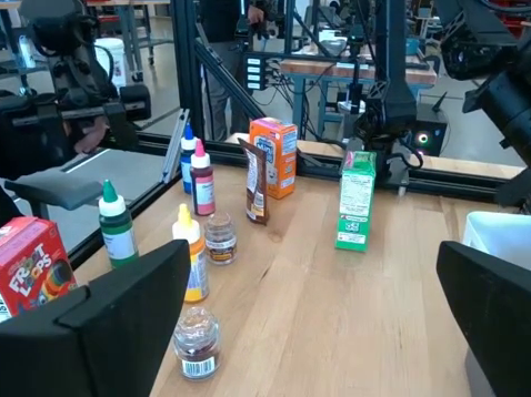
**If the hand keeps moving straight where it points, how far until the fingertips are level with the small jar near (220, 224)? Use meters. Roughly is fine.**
The small jar near (220, 224): 0.31 m.

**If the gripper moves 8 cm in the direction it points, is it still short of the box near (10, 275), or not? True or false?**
true

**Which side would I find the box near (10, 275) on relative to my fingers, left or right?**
Should be left.

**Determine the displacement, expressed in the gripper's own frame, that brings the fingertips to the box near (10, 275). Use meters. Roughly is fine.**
It's 0.23 m left, 0.10 m down and 0.15 m forward.

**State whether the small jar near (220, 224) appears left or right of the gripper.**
Should be left.

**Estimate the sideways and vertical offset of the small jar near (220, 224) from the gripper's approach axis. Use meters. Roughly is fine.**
Shift 0.09 m left and 0.13 m down.

